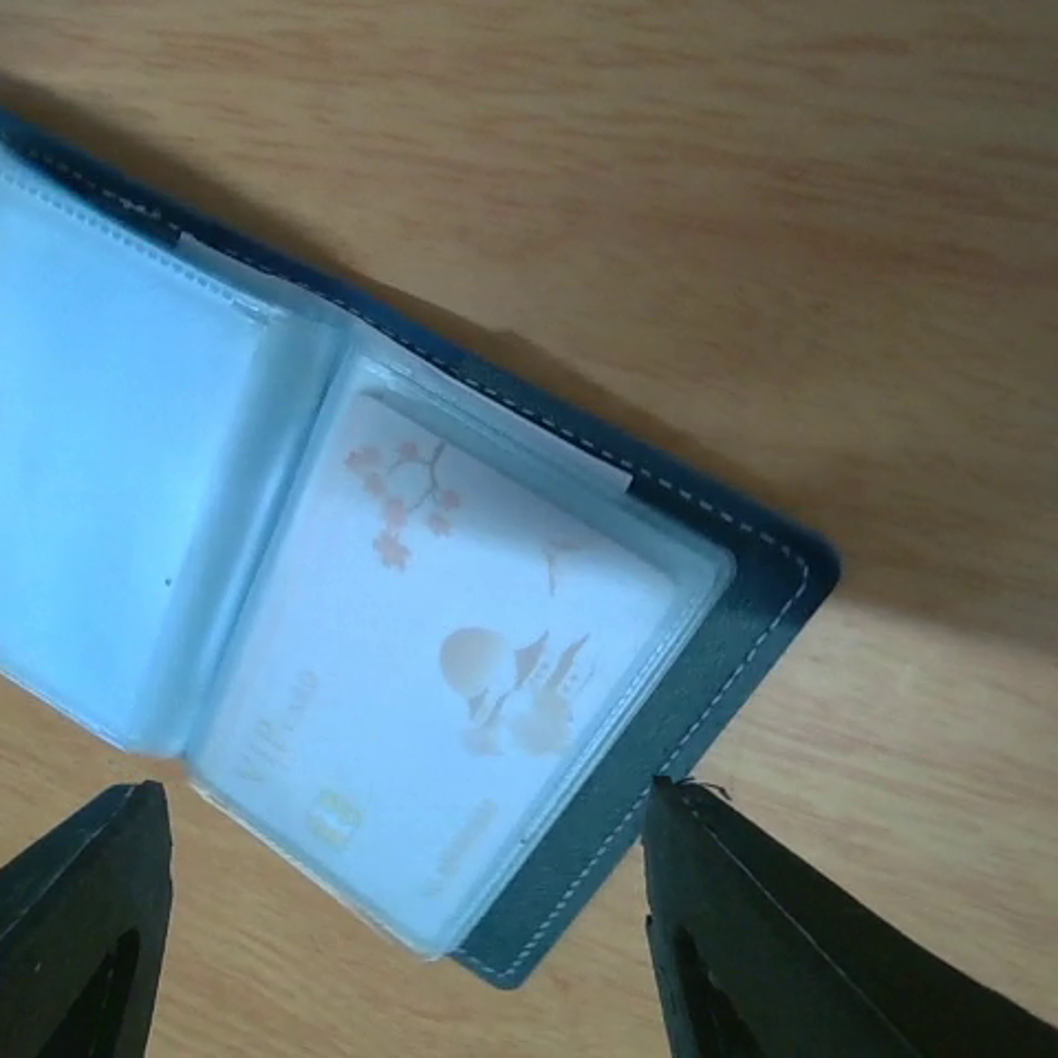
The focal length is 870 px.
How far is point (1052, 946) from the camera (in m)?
0.121
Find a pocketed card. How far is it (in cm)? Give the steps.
Position in the image: (455, 640)
Edge pixels: (272, 555), (589, 766)
Span in pixels = sqrt((589 - 272)^2 + (766 - 555)^2) = 381 px
True span: about 6.0 cm
Distance from the camera = focal length * true span / span in pixels = 870 * 6.0 / 381 = 13.7 cm
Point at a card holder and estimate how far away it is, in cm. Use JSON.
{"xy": [278, 538], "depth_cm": 14.0}
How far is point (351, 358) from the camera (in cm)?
12.6
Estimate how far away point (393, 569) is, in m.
0.132
